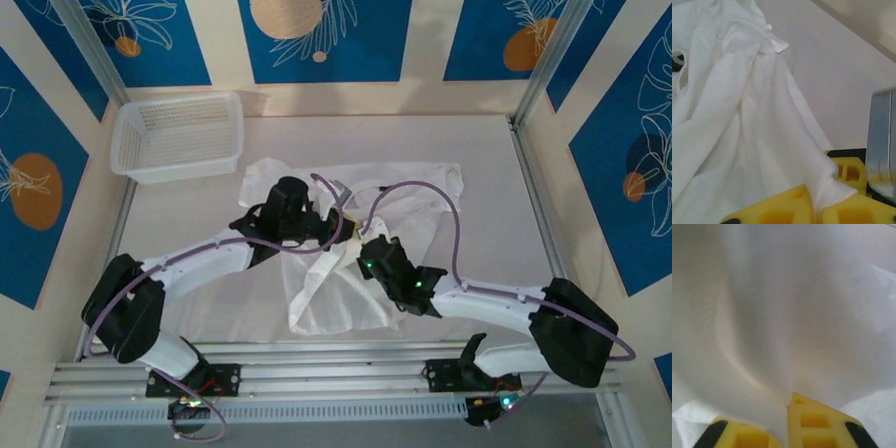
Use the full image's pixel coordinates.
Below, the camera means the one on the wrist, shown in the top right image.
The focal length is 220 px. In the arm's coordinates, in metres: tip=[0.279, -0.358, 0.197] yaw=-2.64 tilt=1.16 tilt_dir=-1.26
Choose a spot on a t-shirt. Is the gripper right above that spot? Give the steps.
T-shirt: at (718, 118)
Going straight down, the gripper lands at: (817, 194)
Error right in the picture ≈ -0.063 m
Error up in the picture ≈ 0.125 m
Picture right, in the arm's axes = (cos(yaw), sin(yaw)) = (cos(-2.64), sin(-2.64)) = (-0.877, -0.481)
Picture up, in the arm's axes = (-sin(yaw), cos(yaw)) = (0.481, -0.877)
Move = error right × picture right + error up × picture up = -0.063 × (-0.877, -0.481) + 0.125 × (0.481, -0.877) = (0.115, -0.079) m
New position = tip + move = (0.279, -0.358) + (0.115, -0.079) = (0.394, -0.437) m
Distance to move = √(0.115² + (-0.079)²) = 0.140 m
Lined up (within 0.02 m)? 0.140 ≥ 0.02, so no
